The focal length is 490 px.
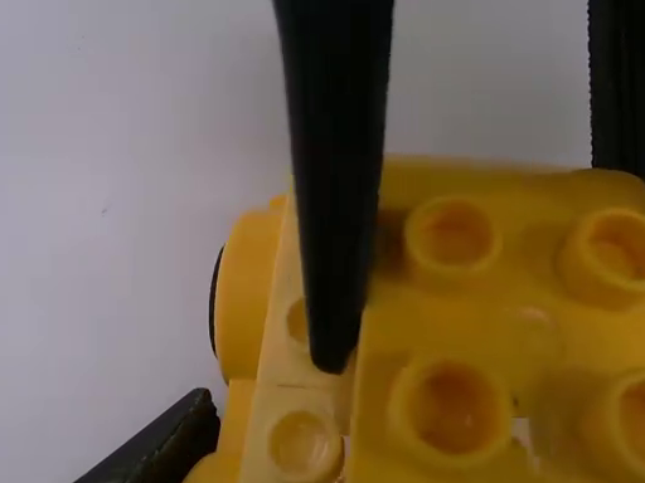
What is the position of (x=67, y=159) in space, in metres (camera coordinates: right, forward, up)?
(-0.069, 0.139, 0.022)

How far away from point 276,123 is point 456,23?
2.72 inches

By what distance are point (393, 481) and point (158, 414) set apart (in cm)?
7.4

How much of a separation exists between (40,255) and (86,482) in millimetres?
78

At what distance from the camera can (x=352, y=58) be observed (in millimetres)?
41

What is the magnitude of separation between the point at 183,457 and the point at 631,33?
9.3 centimetres

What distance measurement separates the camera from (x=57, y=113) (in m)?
0.147

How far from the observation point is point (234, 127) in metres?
0.140

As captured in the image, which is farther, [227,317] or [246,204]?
[246,204]

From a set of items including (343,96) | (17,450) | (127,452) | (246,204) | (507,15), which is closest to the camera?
(343,96)

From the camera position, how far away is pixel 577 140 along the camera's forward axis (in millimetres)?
130

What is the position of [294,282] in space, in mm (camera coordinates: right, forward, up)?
(-4, 69, -6)

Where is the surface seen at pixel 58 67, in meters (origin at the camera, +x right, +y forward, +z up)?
(-0.081, 0.157, 0.054)

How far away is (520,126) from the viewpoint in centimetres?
13.3

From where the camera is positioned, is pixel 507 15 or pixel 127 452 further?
pixel 507 15

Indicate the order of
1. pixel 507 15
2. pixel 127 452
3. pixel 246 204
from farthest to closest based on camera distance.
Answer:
pixel 507 15 > pixel 246 204 > pixel 127 452

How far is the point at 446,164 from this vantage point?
6.2cm

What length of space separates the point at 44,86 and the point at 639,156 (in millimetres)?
159

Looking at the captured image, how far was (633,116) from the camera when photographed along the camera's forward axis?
0.066 m

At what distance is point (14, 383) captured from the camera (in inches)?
4.34

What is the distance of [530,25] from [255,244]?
0.126 metres

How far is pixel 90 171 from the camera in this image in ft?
0.447
